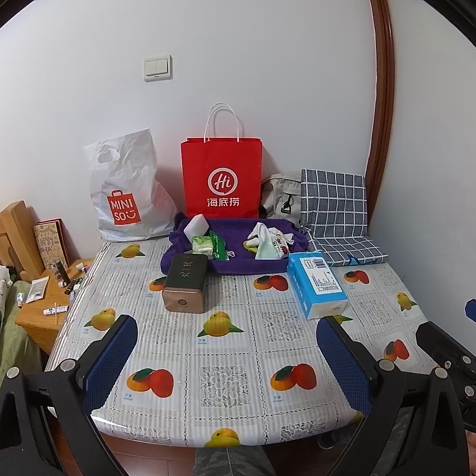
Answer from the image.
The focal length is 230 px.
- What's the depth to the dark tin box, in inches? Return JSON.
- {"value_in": 16.6}
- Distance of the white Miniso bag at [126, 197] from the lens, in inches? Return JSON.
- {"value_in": 21.0}
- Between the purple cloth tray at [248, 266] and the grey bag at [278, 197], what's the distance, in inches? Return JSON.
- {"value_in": 11.1}
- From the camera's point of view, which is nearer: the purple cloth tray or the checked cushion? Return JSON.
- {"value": "purple cloth tray"}
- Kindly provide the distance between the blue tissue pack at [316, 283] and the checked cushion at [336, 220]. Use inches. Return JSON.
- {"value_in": 12.6}
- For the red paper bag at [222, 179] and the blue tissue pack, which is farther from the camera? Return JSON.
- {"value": "red paper bag"}
